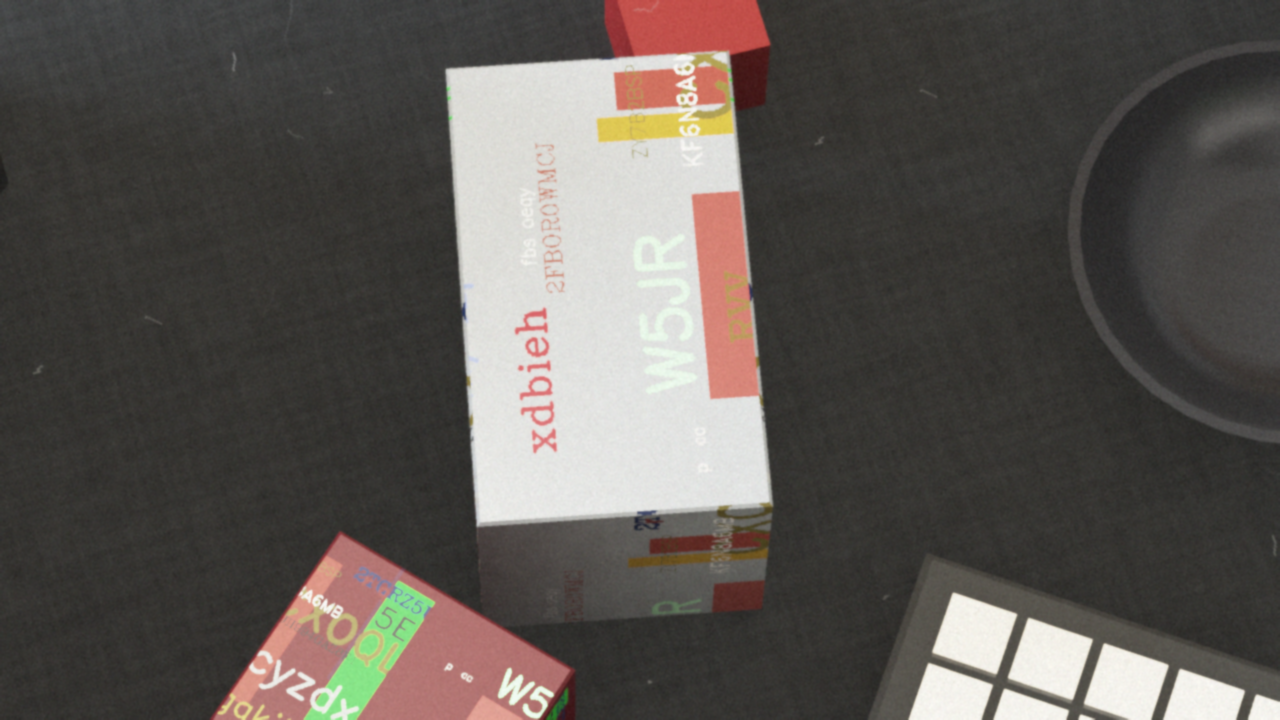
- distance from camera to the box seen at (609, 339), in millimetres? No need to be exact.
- Its depth is about 1036 mm.
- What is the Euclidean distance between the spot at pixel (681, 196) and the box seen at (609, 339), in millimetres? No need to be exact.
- Around 40 mm, point to point.
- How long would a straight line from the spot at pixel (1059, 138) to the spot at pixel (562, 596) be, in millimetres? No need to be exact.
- Estimated: 183 mm.
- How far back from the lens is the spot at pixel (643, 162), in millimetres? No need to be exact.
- I'd say 1054 mm.
